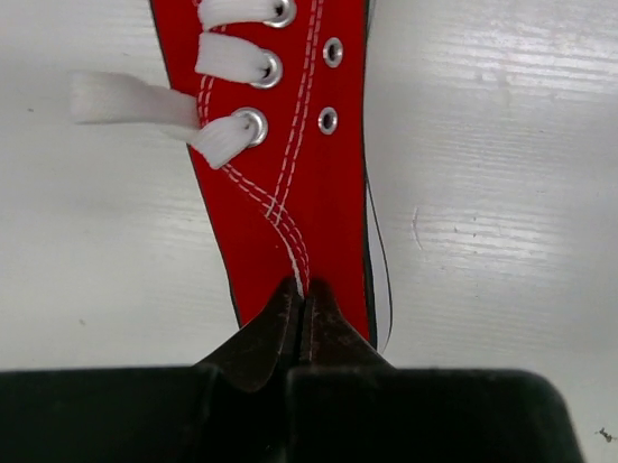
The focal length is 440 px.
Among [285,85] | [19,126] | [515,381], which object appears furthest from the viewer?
[19,126]

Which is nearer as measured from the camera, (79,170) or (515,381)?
(515,381)

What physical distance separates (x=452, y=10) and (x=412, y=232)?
0.331 ft

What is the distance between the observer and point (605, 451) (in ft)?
0.837

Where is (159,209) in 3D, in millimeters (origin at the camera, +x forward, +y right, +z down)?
(222, -74, -11)

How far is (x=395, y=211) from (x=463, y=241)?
3.9 centimetres

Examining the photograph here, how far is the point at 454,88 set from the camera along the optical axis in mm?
196

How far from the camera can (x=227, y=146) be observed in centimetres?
13.4

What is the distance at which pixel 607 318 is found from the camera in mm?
227

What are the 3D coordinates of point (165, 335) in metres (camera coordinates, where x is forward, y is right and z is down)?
(0.245, -0.080, 0.058)

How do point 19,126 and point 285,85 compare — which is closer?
point 285,85

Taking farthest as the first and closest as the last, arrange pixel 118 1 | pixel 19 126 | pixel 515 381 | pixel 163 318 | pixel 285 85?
pixel 163 318, pixel 19 126, pixel 118 1, pixel 285 85, pixel 515 381

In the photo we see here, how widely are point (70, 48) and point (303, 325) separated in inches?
7.03

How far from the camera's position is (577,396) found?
0.244m

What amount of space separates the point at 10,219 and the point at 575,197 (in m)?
0.284

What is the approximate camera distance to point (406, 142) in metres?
0.205

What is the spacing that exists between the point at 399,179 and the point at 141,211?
12.9 centimetres

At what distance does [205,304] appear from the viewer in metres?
0.238

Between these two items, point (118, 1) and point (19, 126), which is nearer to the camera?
point (118, 1)

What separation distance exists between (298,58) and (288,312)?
75 mm

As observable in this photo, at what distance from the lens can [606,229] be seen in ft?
0.697

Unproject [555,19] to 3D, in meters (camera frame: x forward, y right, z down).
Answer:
(0.185, 0.106, -0.091)

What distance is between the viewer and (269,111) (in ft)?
0.439
